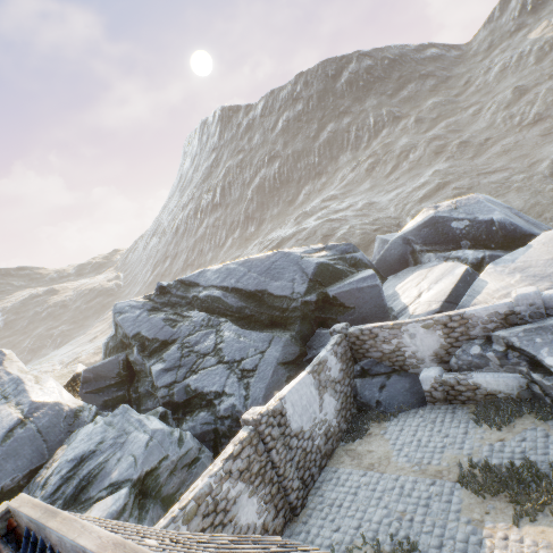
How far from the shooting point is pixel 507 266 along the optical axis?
15743 mm

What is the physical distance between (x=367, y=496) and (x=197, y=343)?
31.8ft

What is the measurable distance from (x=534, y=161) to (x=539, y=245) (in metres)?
30.2

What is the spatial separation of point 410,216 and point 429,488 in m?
33.8

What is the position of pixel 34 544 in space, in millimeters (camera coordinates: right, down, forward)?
(-2226, 2470, 3127)

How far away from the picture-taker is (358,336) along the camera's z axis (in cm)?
1425

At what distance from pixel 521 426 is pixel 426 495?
366 cm

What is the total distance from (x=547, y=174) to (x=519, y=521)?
38.1m

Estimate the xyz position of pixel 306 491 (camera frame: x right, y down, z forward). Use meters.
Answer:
(0.90, 6.53, 10.54)

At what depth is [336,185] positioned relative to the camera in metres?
70.6

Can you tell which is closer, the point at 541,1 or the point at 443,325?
the point at 443,325

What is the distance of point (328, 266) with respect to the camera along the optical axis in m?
19.2

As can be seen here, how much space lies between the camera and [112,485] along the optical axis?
10.6m

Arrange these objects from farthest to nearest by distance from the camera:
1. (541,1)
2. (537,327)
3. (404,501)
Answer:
1. (541,1)
2. (537,327)
3. (404,501)

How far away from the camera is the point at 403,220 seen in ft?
133

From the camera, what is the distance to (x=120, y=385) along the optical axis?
1866 centimetres

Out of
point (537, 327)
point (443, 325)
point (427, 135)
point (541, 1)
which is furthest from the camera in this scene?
point (541, 1)

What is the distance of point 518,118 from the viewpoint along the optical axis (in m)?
51.3

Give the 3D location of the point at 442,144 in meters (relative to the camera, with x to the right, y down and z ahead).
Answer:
(24.67, -19.34, 56.21)

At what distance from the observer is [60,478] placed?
11375 mm

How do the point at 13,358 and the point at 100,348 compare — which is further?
the point at 100,348

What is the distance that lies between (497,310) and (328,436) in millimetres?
6892

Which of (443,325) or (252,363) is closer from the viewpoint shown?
(443,325)
